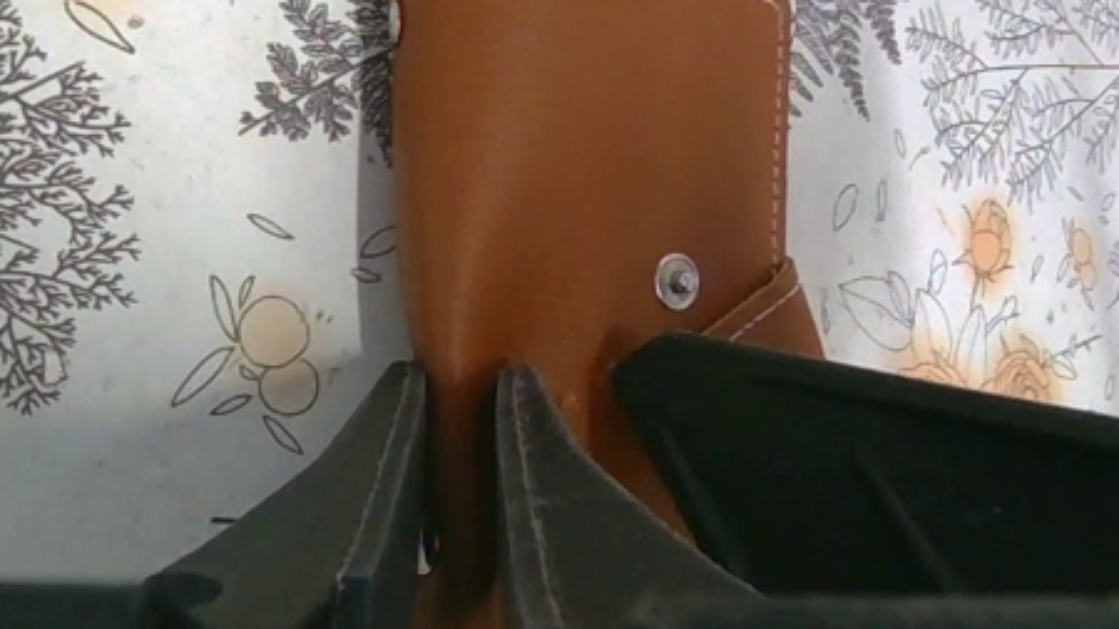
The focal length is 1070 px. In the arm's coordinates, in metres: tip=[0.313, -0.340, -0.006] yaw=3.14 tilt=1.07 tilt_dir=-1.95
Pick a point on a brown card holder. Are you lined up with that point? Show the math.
Brown card holder: at (598, 48)
Where the gripper would land, going straight down: (428, 385)
Gap right in the image ≈ 0.019 m
Gap up in the image ≈ 0.049 m
Image right, in the arm's axes = (cos(yaw), sin(yaw)) = (cos(3.14), sin(3.14)) = (-1.000, 0.002)
Image up, in the arm's axes = (-sin(yaw), cos(yaw)) = (-0.002, -1.000)
Move = gap right × image right + gap up × image up = 0.019 × (-1.000, 0.002) + 0.049 × (-0.002, -1.000) = (-0.019, -0.049) m
Goal = tip + move = (0.313, -0.340) + (-0.019, -0.049) = (0.294, -0.389) m
Length of the move = √((-0.019)² + (-0.049)²) = 0.053 m
Lined up (within 0.02 m)? 0.053 ≥ 0.02, so no
